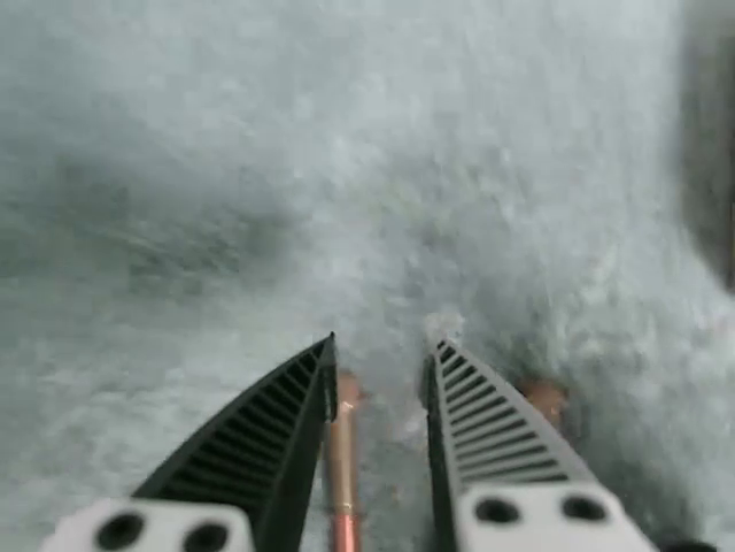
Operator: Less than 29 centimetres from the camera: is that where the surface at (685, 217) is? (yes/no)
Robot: Yes.
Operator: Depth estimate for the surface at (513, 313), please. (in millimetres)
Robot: 210 millimetres.
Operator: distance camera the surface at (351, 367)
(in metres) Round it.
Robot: 0.20 metres.
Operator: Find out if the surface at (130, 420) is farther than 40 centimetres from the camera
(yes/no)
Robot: No.
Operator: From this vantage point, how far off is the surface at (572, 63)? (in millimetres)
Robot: 241 millimetres.
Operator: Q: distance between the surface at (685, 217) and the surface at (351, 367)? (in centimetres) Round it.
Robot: 16 centimetres.
